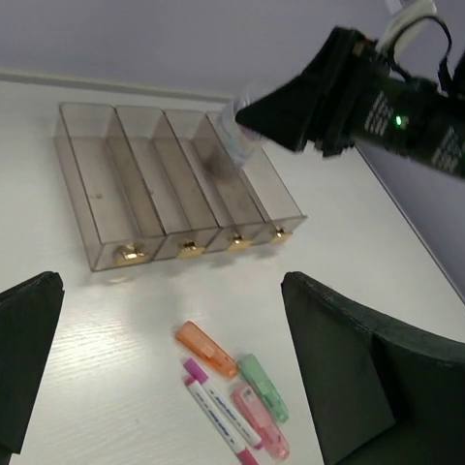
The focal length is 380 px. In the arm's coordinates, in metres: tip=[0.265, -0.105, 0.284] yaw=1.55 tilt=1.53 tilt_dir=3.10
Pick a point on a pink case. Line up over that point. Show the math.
Pink case: pixel (244, 396)
Where the gripper would land: (71, 417)
Error right in the image ≈ 0.185 m
Error up in the image ≈ 0.034 m
Image right, in the arm's axes = (cos(yaw), sin(yaw)) = (cos(1.55), sin(1.55)) = (0.021, 1.000)
Image up, in the arm's axes = (-sin(yaw), cos(yaw)) = (-1.000, 0.021)
Move = error right * image right + error up * image up = 0.185 * (0.021, 1.000) + 0.034 * (-1.000, 0.021) = (-0.030, 0.186) m
New position = tip + move = (0.265, -0.105) + (-0.030, 0.186) = (0.235, 0.081) m
Length of the move = sqrt((-0.030)^2 + 0.186^2) = 0.188 m
Already lined up (within 0.02 m)? 0.188 >= 0.02, so no
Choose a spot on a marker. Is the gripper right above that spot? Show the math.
Marker: pixel (251, 436)
Where the gripper would land: (71, 417)
Error right in the image ≈ 0.191 m
Error up in the image ≈ -0.006 m
Image right, in the arm's axes = (cos(yaw), sin(yaw)) = (cos(1.55), sin(1.55)) = (0.021, 1.000)
Image up, in the arm's axes = (-sin(yaw), cos(yaw)) = (-1.000, 0.021)
Move = error right * image right + error up * image up = 0.191 * (0.021, 1.000) + (-0.006) * (-1.000, 0.021) = (0.010, 0.191) m
New position = tip + move = (0.265, -0.105) + (0.010, 0.191) = (0.275, 0.086) m
Length of the move = sqrt(0.010^2 + 0.191^2) = 0.191 m
Lined up (within 0.02 m)? 0.191 >= 0.02, so no
